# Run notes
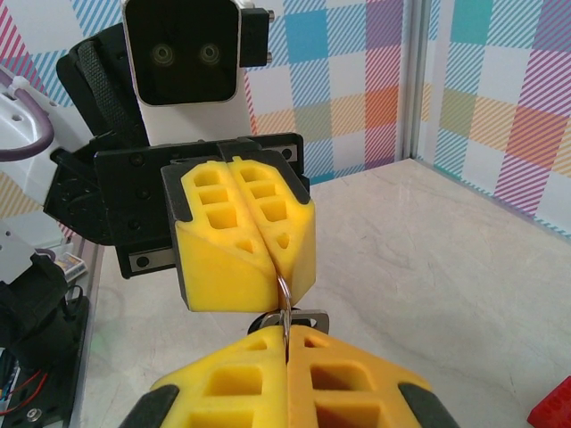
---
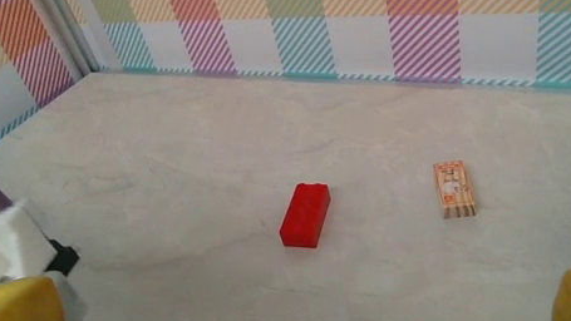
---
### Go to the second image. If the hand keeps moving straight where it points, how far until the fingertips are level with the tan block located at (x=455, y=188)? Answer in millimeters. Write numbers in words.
Three hundred four millimetres

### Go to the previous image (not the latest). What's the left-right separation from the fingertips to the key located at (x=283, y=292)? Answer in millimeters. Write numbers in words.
Left by one millimetre

